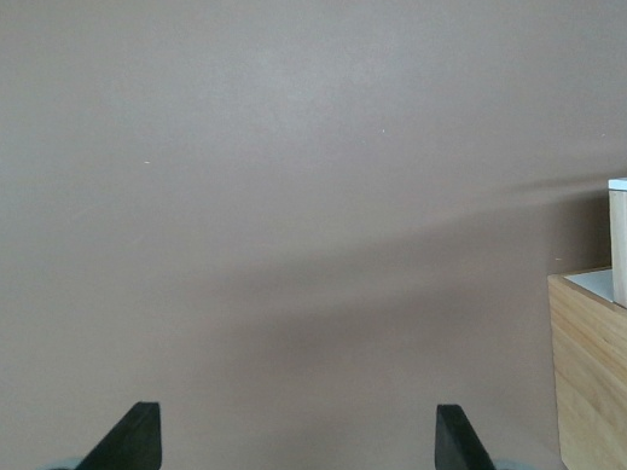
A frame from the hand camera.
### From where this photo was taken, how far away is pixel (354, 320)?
0.583 metres.

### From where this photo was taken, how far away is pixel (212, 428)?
0.616 metres.

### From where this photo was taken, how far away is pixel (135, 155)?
0.553 metres.

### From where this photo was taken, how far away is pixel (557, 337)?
0.565 metres.

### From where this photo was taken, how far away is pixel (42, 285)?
0.587 metres.

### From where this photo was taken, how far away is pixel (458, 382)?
0.594 metres.

